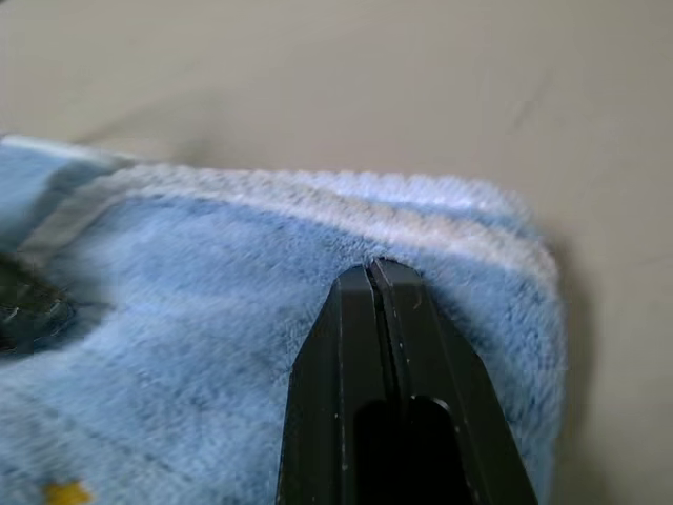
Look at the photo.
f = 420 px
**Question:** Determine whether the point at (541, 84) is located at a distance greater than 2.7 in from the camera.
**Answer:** yes

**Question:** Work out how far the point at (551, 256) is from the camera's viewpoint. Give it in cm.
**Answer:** 9.7 cm

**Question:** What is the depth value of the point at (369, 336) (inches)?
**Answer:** 2.7 in

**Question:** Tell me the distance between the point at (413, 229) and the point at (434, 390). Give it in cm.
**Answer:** 4.5 cm

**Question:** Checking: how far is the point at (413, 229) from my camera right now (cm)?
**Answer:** 9.7 cm

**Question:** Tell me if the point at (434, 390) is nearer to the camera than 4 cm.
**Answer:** no

